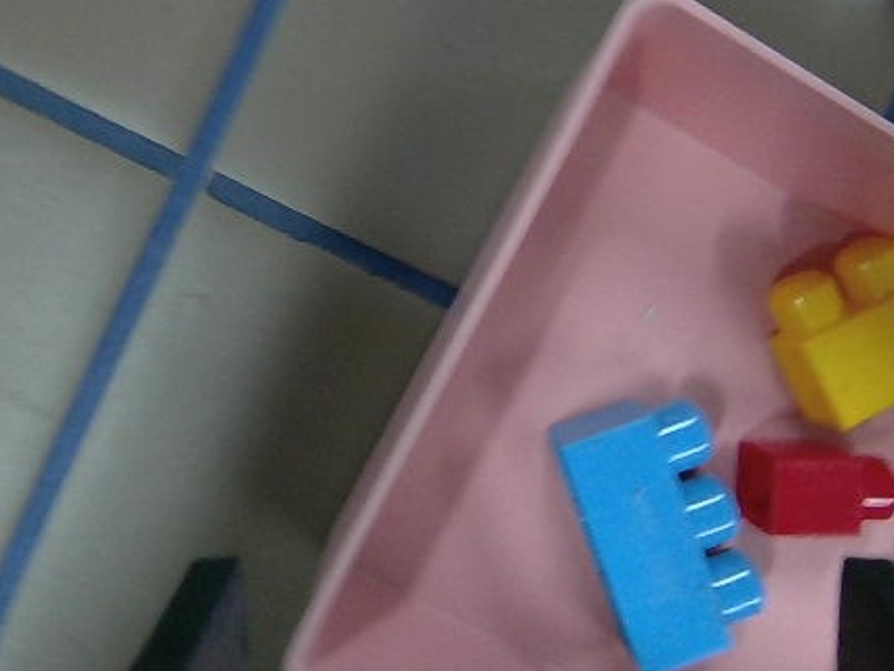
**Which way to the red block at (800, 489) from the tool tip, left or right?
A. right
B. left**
A

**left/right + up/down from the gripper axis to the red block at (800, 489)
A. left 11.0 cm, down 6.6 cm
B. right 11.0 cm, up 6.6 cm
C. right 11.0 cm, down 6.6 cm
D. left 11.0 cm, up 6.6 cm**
C

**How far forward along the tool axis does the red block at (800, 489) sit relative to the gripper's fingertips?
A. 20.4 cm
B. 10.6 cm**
A

